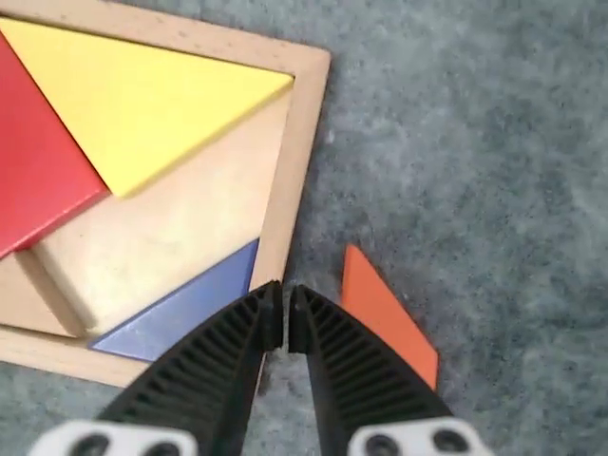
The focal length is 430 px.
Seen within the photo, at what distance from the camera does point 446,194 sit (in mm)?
151

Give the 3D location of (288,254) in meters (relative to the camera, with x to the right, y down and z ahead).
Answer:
(-0.004, 0.011, 0.150)

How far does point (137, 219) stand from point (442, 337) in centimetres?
11.5

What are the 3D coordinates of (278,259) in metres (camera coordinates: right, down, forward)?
(-0.007, 0.012, 0.144)

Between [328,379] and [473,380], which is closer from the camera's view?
[328,379]

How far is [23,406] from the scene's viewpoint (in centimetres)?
15.7

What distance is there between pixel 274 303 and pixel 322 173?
54 millimetres

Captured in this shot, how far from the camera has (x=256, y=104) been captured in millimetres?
141

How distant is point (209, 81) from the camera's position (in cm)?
13.9

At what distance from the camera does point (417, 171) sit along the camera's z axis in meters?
0.150

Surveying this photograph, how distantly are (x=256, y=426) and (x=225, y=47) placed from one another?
0.131 meters

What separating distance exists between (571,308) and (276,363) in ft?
0.345

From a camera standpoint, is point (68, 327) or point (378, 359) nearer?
point (378, 359)

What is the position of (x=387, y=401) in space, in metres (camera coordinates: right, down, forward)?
(0.017, 0.035, 0.084)

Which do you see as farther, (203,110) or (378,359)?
(203,110)

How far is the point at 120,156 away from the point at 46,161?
24 millimetres

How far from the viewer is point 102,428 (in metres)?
0.073

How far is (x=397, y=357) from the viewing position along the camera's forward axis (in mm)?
96

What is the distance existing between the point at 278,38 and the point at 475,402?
145mm

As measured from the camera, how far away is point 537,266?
0.496 feet

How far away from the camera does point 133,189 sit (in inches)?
5.61
